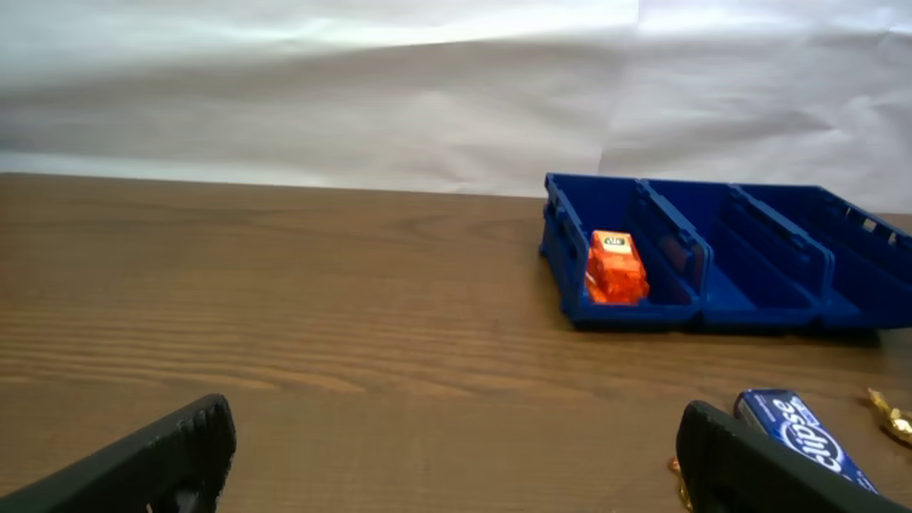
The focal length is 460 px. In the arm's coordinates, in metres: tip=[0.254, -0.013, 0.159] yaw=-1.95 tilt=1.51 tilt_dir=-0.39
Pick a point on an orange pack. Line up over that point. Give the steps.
Orange pack: pixel (616, 271)
Going straight down, the gripper lands: below the picture
Offset right in the picture ≈ 0.138 m
Offset up in the picture ≈ 0.279 m
Picture right, in the arm's axes = (cos(yaw), sin(yaw)) = (cos(-1.95), sin(-1.95)) = (-0.370, -0.929)
Picture up, in the arm's axes = (-sin(yaw), cos(yaw)) = (0.929, -0.370)
Move = offset right · picture right + offset up · picture up = 0.138 · (-0.370, -0.929) + 0.279 · (0.929, -0.370) = (0.208, -0.231) m
Goal = tip + move = (0.254, -0.013) + (0.208, -0.231) = (0.462, -0.244) m
Length of the move = √(0.208² + (-0.231)²) = 0.311 m
Already lined up (within 0.02 m)? 0.311 ≥ 0.02, so no
